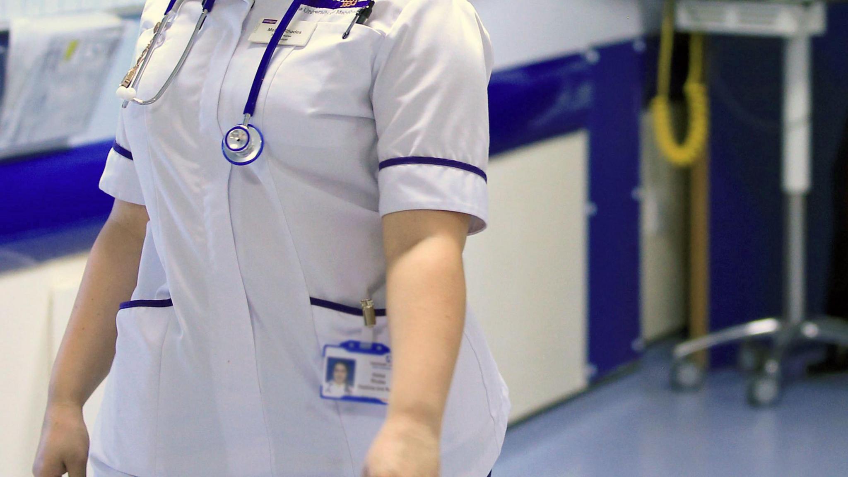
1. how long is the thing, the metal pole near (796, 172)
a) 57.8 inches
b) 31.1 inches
b
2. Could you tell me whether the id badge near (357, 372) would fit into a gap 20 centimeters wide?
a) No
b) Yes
b
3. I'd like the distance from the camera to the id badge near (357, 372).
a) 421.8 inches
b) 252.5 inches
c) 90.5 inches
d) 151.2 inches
c
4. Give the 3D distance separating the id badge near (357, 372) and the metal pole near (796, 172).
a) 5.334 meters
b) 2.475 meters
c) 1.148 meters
b
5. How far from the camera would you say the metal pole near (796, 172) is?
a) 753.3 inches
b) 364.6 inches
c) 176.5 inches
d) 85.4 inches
c
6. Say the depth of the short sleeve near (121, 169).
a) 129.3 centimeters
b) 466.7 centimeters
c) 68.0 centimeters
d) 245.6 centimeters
d
